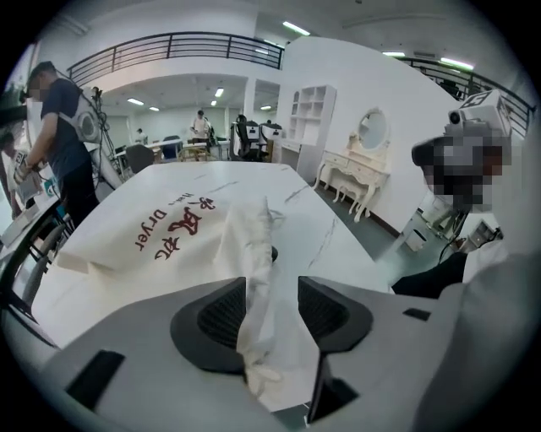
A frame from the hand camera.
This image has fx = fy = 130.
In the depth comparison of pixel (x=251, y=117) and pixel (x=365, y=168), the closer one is pixel (x=365, y=168).
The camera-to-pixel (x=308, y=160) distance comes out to 2.30 m.
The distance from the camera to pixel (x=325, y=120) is 1.93 m.
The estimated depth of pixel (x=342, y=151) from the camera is 1.90 m.
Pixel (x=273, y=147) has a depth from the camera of 2.86 m.
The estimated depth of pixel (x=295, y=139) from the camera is 2.66 m.
